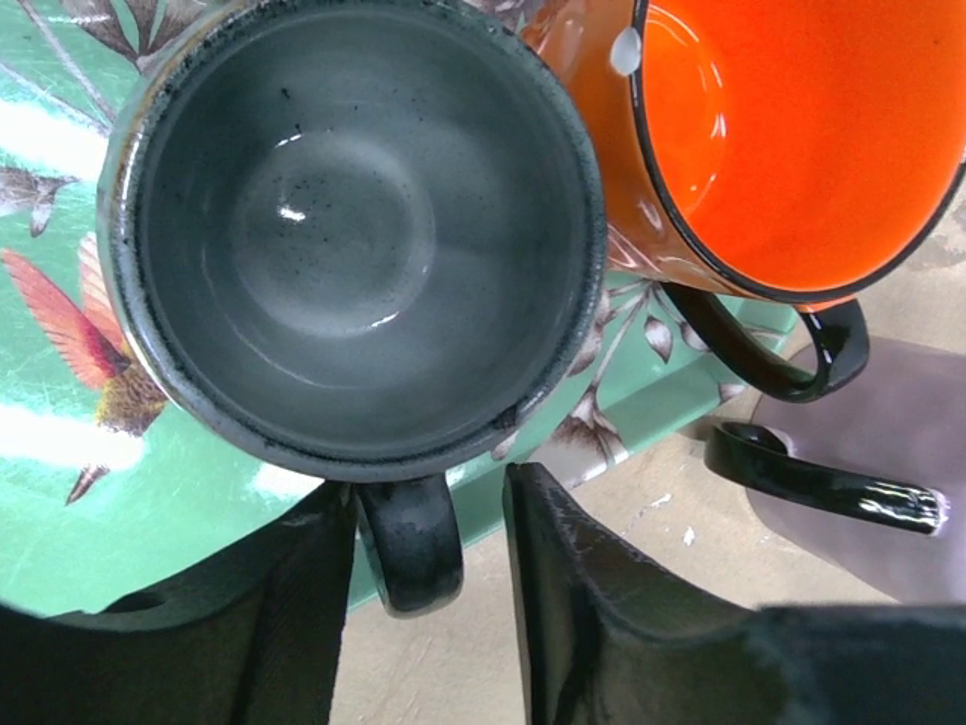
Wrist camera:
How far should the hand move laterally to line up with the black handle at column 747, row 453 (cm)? right: 9
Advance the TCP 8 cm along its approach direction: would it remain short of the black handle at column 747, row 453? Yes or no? no
